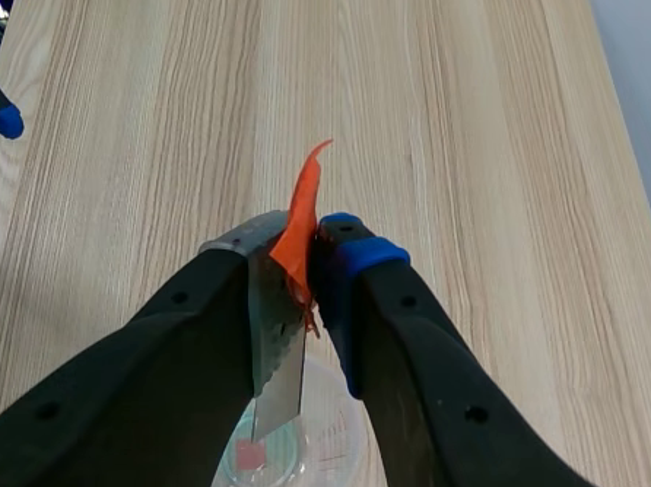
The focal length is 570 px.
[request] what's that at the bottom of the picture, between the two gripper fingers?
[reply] it's a clear, round plastic-looking container with some red markings on it.
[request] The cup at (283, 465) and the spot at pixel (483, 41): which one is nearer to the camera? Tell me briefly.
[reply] the cup at (283, 465)
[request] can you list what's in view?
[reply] black gripper fingers, an orange scrap, a clear round container, a wood-grain table
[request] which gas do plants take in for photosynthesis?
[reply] carbon dioxide
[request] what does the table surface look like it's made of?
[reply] it looks like light wood, or something with a wood-grain finish.
